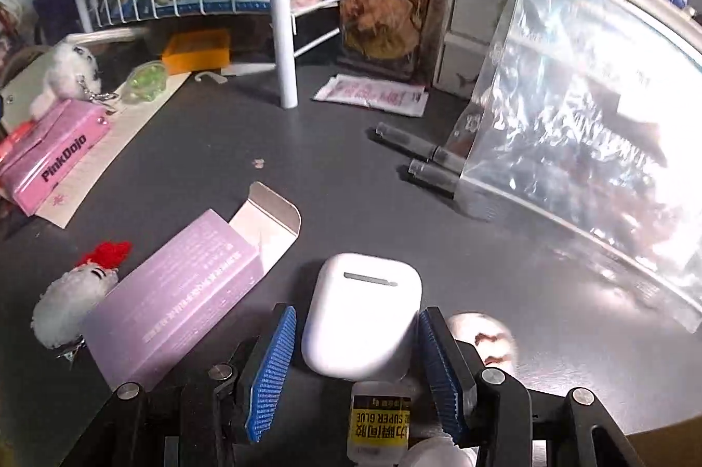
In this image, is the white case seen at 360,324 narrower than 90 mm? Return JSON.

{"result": true}

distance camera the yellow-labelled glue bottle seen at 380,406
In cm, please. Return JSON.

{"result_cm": 9.5}

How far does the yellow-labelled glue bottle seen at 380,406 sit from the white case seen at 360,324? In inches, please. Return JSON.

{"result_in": 1.2}

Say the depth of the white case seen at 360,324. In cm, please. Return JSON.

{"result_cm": 11.3}

